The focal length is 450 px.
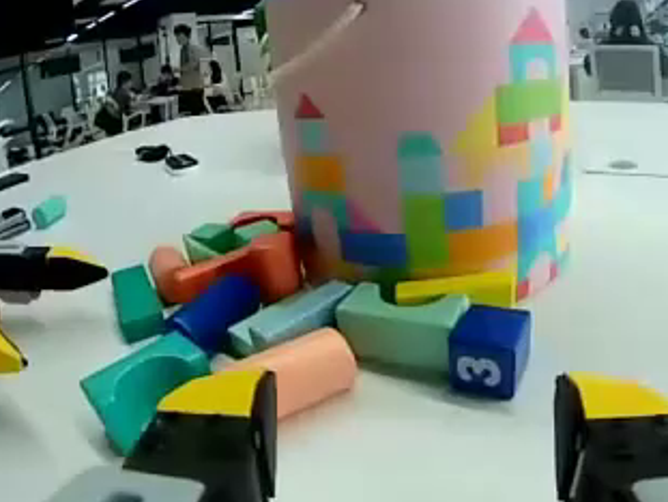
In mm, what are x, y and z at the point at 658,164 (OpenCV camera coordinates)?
(372, -88, 417)

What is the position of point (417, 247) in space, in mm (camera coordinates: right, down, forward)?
(43, -1, 230)

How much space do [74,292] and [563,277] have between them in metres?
0.37

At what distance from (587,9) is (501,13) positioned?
5.59m

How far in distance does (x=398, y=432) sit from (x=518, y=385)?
0.187 ft

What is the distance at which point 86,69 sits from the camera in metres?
5.17

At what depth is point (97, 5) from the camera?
192.71 inches

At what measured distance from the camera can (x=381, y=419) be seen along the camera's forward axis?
186 millimetres

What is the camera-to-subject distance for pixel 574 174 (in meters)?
0.43

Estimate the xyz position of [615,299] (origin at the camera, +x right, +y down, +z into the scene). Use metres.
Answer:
(0.160, 0.034, 0.225)

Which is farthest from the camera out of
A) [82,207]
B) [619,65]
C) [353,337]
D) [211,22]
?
[211,22]

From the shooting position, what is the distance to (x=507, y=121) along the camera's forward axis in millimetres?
202

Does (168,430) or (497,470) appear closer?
(168,430)

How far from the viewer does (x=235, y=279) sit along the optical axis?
0.27 m

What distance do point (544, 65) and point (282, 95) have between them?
5.81 inches

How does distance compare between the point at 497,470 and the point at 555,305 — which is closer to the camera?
the point at 497,470

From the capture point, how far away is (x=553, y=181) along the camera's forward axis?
0.23 m

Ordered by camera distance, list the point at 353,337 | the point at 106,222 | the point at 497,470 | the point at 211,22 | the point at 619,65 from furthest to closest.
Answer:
1. the point at 211,22
2. the point at 619,65
3. the point at 106,222
4. the point at 353,337
5. the point at 497,470

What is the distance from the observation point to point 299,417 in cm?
19.4

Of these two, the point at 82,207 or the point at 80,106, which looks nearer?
the point at 82,207

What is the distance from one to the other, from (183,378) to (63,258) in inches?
5.90

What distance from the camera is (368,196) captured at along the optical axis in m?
0.23

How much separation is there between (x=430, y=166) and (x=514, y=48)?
0.237ft
